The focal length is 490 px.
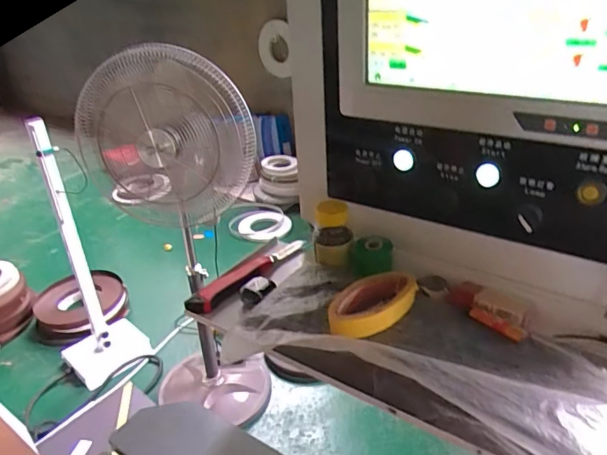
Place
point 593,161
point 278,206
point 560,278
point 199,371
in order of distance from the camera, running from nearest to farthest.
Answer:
point 593,161 < point 560,278 < point 199,371 < point 278,206

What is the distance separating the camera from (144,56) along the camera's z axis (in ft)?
3.754

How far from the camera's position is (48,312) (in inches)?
81.69

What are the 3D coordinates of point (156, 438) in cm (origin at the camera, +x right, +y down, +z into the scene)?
(-19.2, 27.6, 64.0)

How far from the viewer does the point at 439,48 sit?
0.565 meters

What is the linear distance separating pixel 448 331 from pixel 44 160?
1.455m

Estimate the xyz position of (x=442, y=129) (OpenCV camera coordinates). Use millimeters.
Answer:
(170, -119, 600)

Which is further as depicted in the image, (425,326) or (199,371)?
(199,371)

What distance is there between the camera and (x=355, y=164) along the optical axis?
27.65 inches

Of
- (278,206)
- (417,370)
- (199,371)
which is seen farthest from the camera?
(278,206)

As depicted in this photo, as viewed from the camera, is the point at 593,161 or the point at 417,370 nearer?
the point at 417,370

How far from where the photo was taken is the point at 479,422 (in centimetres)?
44.8

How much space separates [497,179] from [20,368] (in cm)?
200.2

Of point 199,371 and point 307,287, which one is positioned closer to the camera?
point 307,287

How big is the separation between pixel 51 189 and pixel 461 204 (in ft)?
4.799

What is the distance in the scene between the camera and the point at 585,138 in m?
0.512

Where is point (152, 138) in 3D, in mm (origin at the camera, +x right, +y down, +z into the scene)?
(-367, -217, 1193)

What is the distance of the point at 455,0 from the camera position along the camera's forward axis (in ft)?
1.779

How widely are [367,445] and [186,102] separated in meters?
1.224

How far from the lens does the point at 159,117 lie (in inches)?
46.54

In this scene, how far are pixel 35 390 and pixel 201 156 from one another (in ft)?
4.222

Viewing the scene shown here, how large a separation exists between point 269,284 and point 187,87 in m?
0.686

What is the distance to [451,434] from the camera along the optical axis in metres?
0.463
